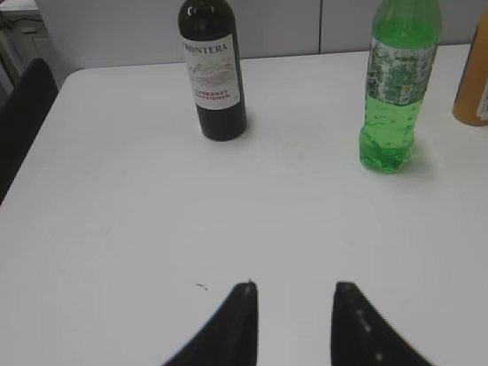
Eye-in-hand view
Seen from the wrist camera, if the arm fetches the green sprite bottle located at (399, 84) and brings it back to the gripper's starting point, is the trip back a move to the left?
Yes
If the hand sits mid-frame, which side of it, left or right, has more room to spare because of the green sprite bottle located at (399, 84)?
Left
